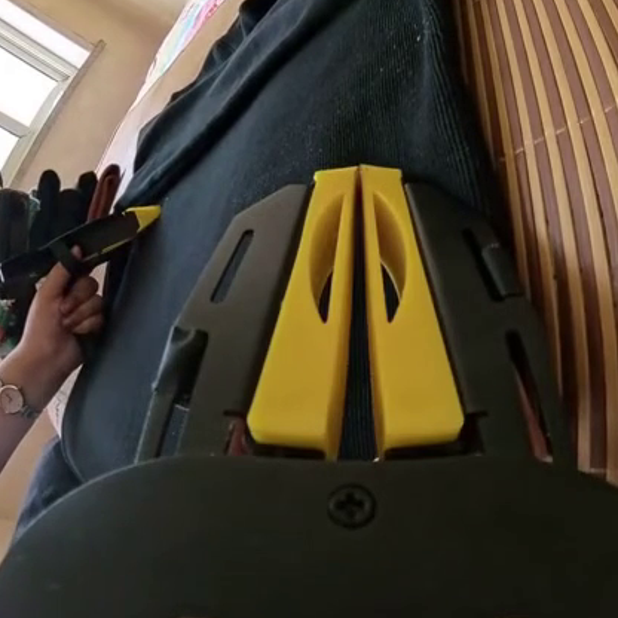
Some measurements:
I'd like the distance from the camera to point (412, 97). The depth is 15.0 centimetres.
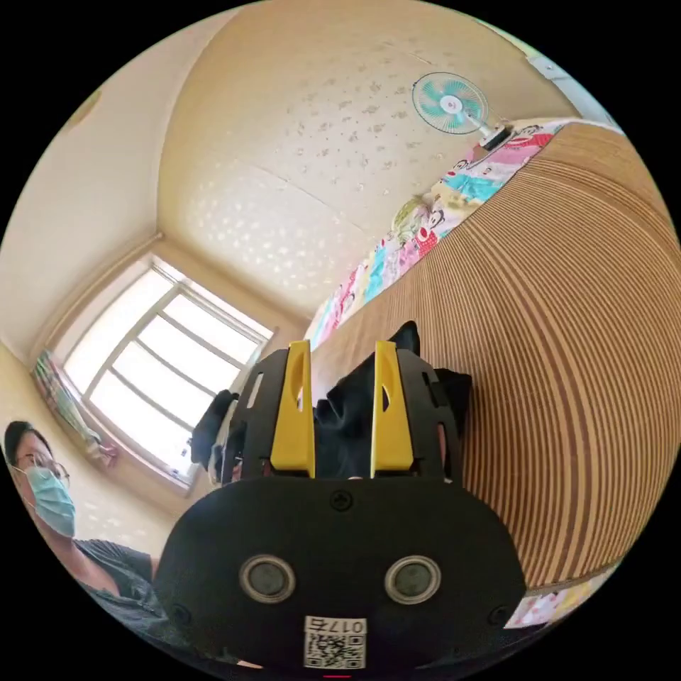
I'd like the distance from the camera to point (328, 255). The depth is 169.5 centimetres.
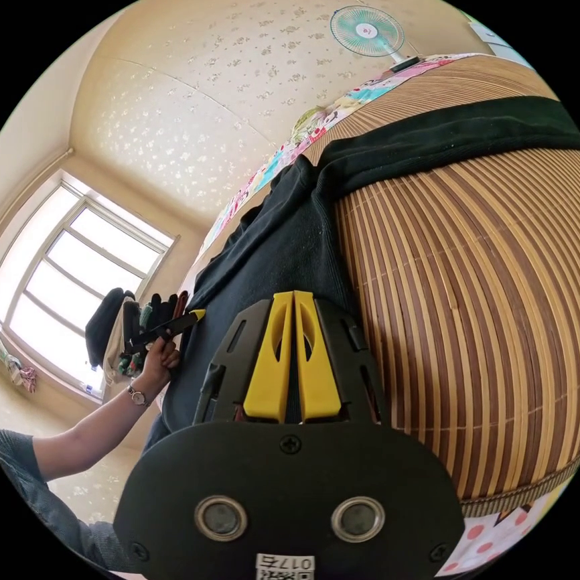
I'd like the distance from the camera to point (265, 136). The depth is 124.3 centimetres.
